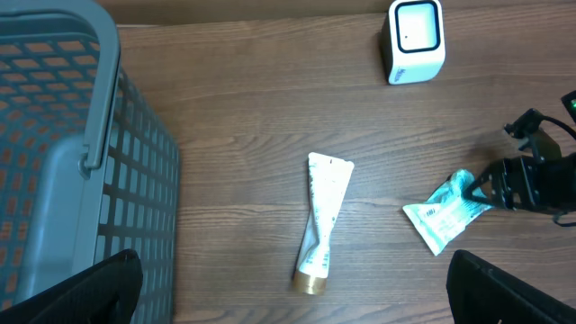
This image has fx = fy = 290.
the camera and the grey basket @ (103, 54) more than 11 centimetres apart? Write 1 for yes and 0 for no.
1
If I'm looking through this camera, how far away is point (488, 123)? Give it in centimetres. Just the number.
51.4
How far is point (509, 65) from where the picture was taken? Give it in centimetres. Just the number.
54.1
